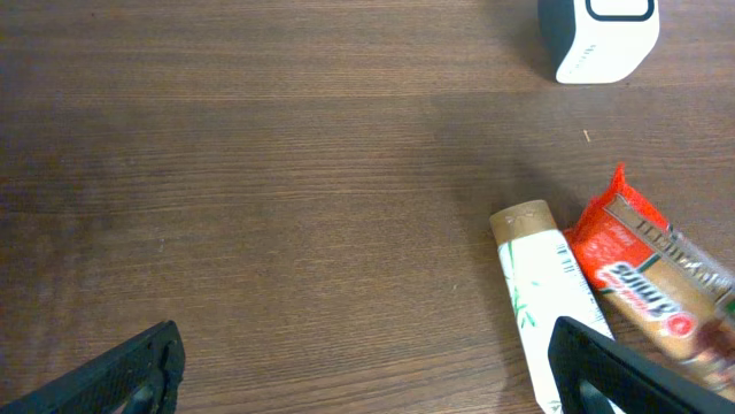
Input: To grab the red-orange pack, do I steer left or right?
A: left
B: right
Output: B
Input: Along the direction of approach, how far does the red-orange pack lie ahead of the tips?
A: 1.013 m
B: 0.526 m
C: 0.273 m
D: 0.142 m
Output: D
